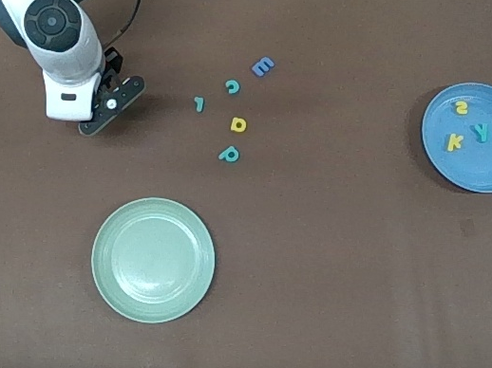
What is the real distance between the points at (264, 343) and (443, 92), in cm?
54.5
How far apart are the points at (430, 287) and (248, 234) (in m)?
0.304
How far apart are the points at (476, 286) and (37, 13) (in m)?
0.827
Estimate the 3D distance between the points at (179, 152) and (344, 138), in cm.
29.3
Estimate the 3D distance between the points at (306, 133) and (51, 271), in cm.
50.0
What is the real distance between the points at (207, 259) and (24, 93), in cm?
44.3
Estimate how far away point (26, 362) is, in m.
0.978
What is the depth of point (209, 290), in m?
1.005
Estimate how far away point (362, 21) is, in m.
1.175
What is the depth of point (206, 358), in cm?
98.3
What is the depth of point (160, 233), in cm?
104.1
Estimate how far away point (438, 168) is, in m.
1.071
